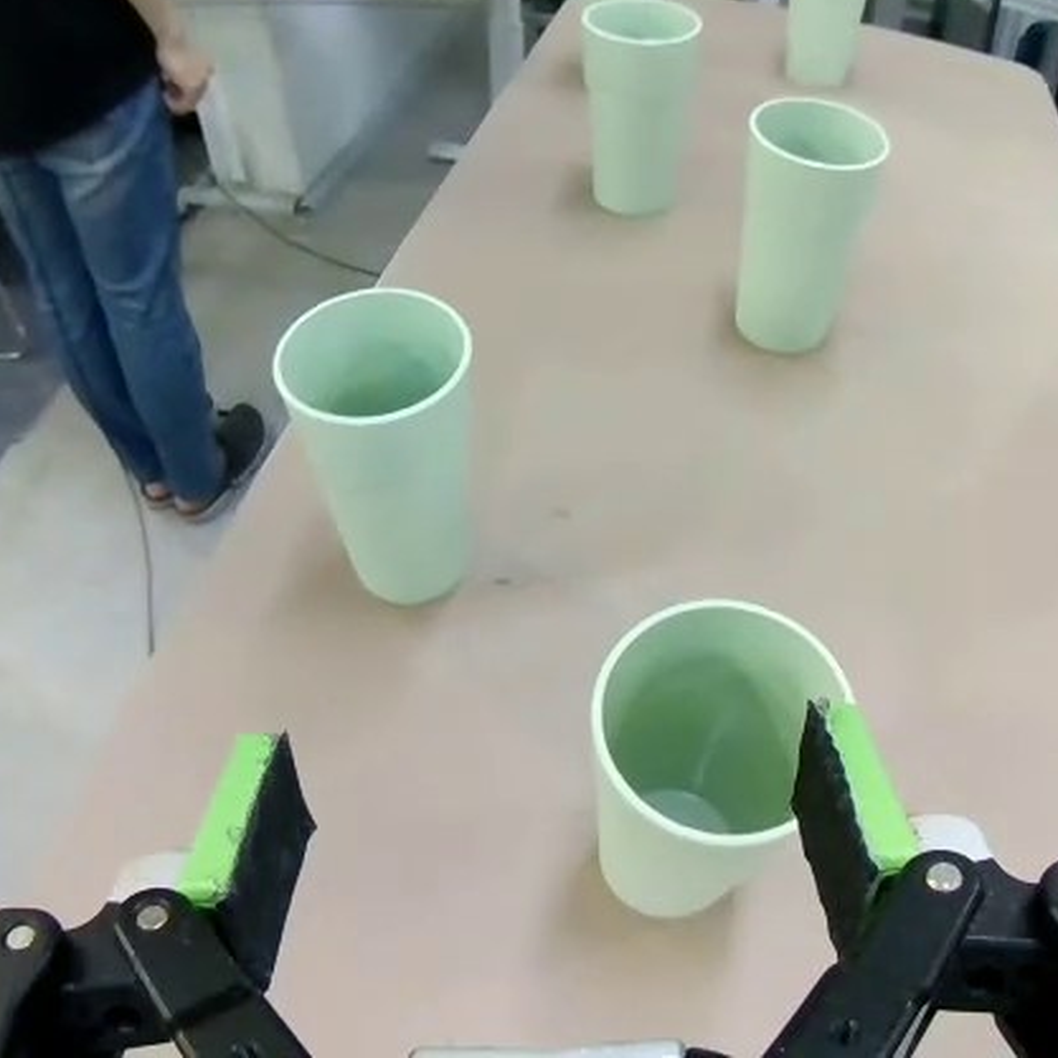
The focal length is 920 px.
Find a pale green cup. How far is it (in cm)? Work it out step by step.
Pixel: (374, 361)
Endpoints: (305, 447), (468, 447)
Span in the image = 468 − 305 = 163 px
Physical span ≈ 7.4 cm
Distance from the camera = focal length × physical span / span in the image = 920 × 7.4 / 163 = 41.8 cm
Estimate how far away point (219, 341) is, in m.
2.066
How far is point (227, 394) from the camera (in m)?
1.954
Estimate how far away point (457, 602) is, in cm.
50.1
